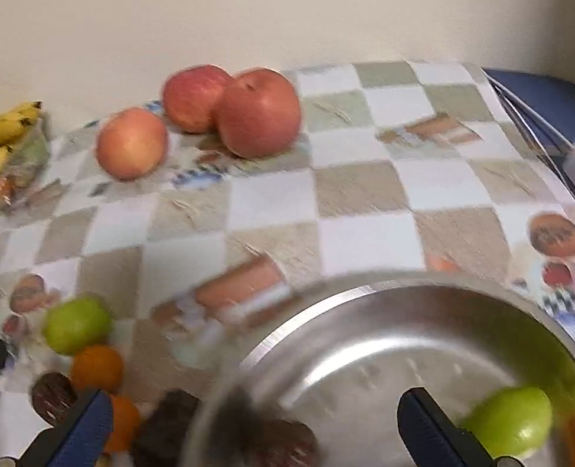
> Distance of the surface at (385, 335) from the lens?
196mm
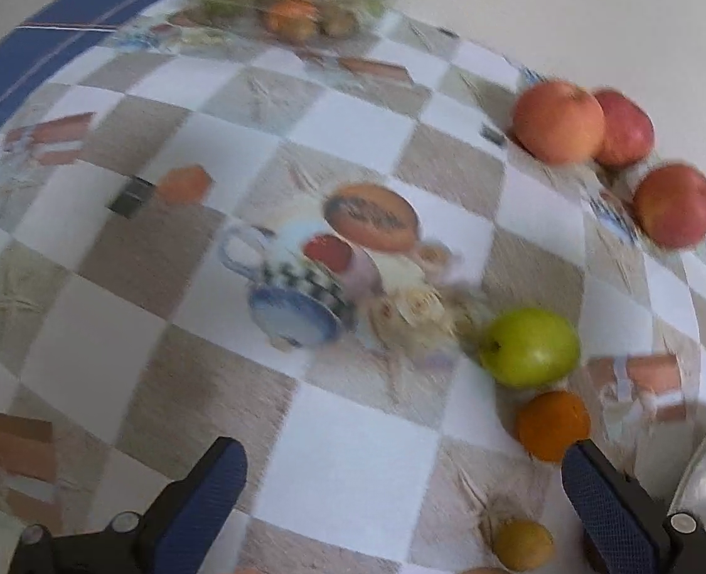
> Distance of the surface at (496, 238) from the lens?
210mm
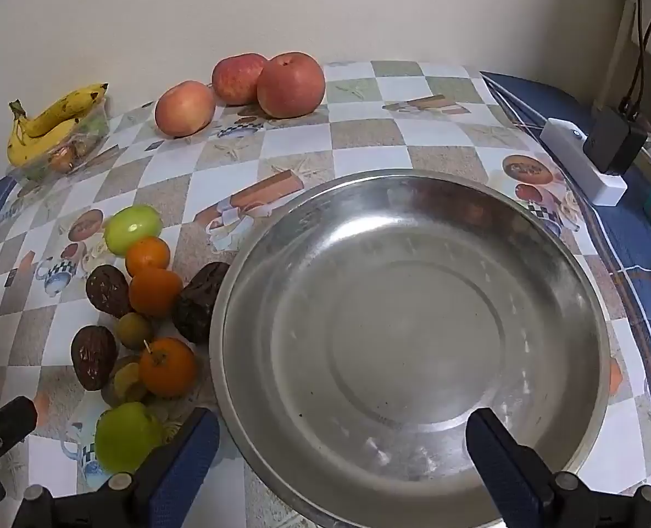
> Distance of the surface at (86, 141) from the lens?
384mm
